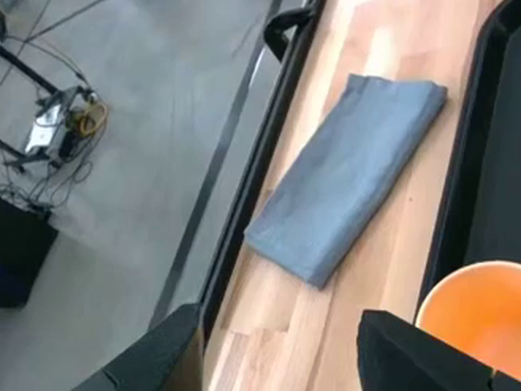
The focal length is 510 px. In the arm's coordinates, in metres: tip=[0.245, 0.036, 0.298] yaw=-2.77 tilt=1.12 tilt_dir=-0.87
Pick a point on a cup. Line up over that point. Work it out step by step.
Cup: pixel (499, 336)
Where the gripper would land: below the image
Offset right in the image: about 0.020 m
Offset up in the image: about 0.115 m
Image right, in the arm's axes = (cos(yaw), sin(yaw)) = (cos(-2.77), sin(-2.77)) = (-0.932, -0.363)
Image up, in the arm's axes = (-sin(yaw), cos(yaw)) = (0.363, -0.932)
Move = offset right * image right + offset up * image up = 0.020 * (-0.932, -0.363) + 0.115 * (0.363, -0.932) = (0.023, -0.114) m
Goal = tip + move = (0.245, 0.036) + (0.023, -0.114) = (0.268, -0.078) m
Distance to move = sqrt(0.023^2 + (-0.114)^2) = 0.116 m
Lined up before moving (within 0.02 m)? 0.116 >= 0.02, so no
